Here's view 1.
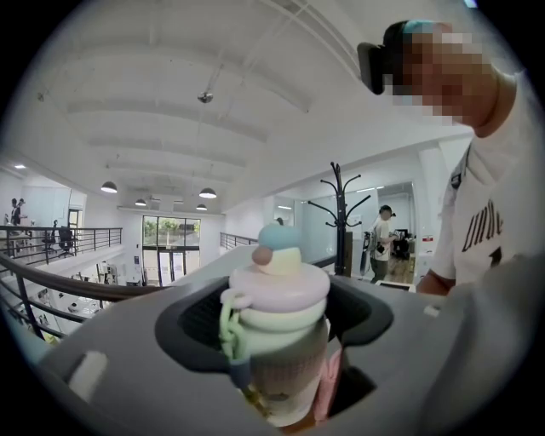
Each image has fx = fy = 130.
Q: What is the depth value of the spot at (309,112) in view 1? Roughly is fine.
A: About 2.0 m
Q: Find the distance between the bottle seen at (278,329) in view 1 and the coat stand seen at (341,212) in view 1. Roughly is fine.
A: About 0.8 m
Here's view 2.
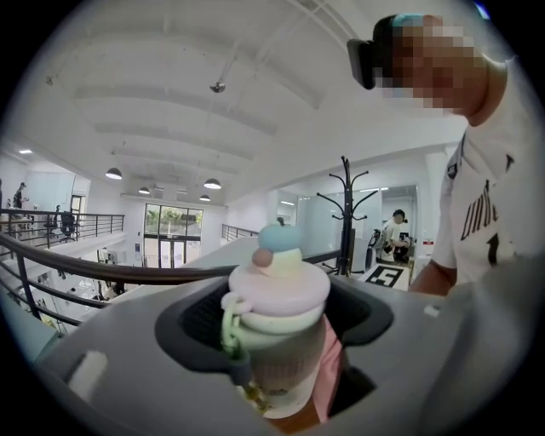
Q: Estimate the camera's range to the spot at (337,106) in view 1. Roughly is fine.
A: About 1.5 m
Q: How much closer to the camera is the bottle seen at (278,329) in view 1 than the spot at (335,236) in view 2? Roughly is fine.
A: 3.5 m
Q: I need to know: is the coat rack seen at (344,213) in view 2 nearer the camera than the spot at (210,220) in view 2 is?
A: Yes
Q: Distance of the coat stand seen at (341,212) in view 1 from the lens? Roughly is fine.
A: About 0.7 m
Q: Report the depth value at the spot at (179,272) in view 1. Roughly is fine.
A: About 5.6 m
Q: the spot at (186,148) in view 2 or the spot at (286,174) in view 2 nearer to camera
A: The spot at (286,174) in view 2
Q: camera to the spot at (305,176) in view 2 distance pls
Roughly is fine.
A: About 2.2 m
